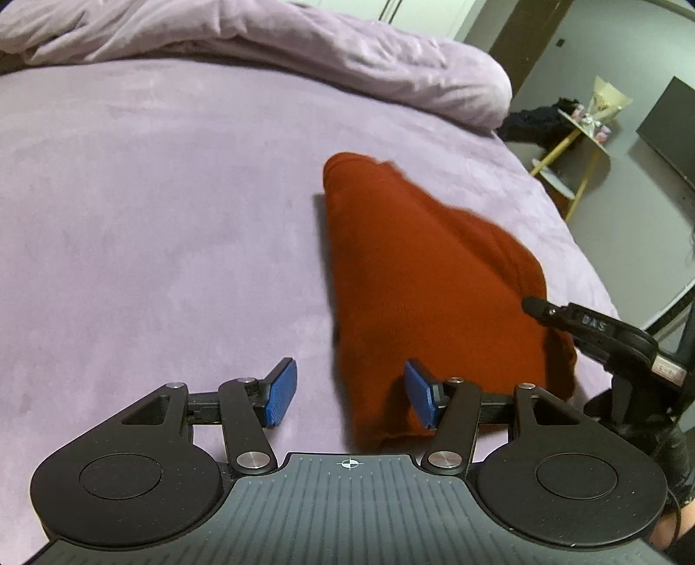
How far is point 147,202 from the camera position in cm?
24.9

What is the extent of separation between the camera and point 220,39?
1.652 feet

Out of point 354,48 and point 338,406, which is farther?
point 354,48

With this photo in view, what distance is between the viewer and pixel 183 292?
0.211 meters

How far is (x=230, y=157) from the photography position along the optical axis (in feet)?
1.073

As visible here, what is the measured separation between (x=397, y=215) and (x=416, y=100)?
1.921ft

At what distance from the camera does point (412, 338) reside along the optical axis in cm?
17.4

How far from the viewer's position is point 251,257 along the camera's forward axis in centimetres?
25.2

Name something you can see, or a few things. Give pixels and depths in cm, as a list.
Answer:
- bed (152, 217): 24.1 cm

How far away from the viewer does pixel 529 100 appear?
84.88 inches

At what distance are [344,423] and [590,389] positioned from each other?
12.37 inches

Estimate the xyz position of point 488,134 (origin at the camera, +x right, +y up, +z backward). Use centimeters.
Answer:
(40.3, 43.5, -78.9)

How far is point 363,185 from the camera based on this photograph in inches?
10.17

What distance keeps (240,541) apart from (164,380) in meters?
0.161

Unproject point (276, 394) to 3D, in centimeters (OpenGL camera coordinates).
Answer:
(-2.5, -3.8, -10.7)

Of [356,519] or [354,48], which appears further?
[354,48]

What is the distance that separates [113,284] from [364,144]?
15.23 inches

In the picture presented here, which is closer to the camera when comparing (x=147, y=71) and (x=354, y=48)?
(x=147, y=71)
